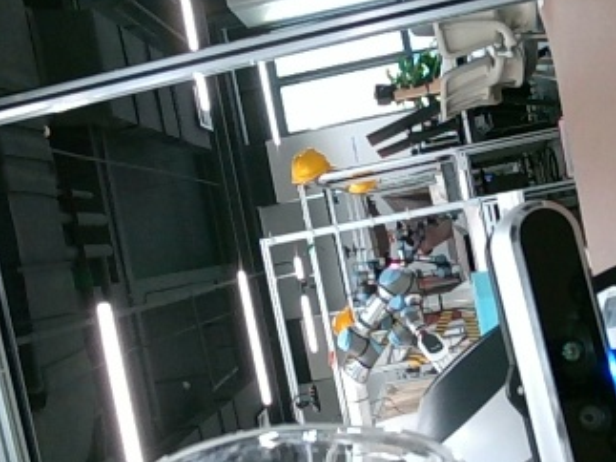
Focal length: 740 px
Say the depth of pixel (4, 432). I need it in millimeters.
1445 millimeters.
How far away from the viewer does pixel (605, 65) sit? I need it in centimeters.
Roughly 95.8 centimeters.
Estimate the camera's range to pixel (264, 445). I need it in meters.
Around 0.145 meters.
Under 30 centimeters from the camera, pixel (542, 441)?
Yep.
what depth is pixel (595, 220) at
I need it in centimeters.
117.3 centimeters from the camera.
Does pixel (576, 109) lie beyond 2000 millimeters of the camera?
Nope.
